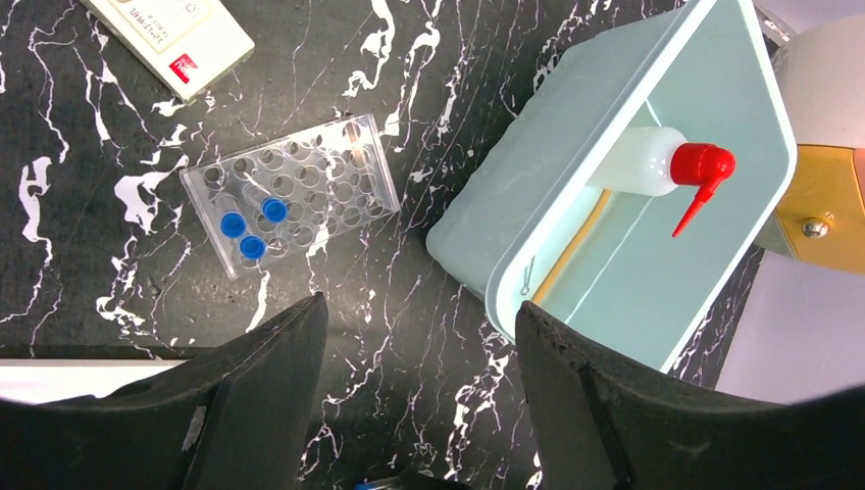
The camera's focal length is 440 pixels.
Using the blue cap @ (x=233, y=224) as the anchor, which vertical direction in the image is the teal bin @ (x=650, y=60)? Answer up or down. up
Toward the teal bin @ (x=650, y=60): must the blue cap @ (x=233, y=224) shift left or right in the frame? right
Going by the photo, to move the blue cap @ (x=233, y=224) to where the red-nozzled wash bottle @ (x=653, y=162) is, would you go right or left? right
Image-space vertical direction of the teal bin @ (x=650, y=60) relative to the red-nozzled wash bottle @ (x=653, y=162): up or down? up
